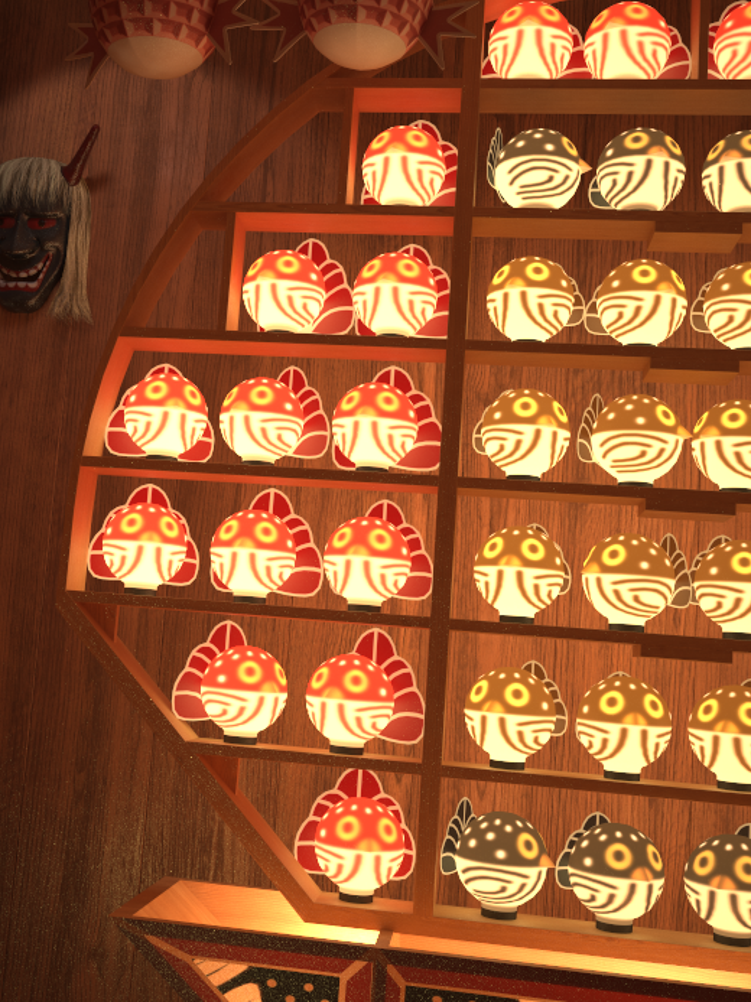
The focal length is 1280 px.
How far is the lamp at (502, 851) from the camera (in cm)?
193.7
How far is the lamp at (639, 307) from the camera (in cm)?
203.7
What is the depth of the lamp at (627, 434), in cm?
200.8
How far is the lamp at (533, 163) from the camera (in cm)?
211.1
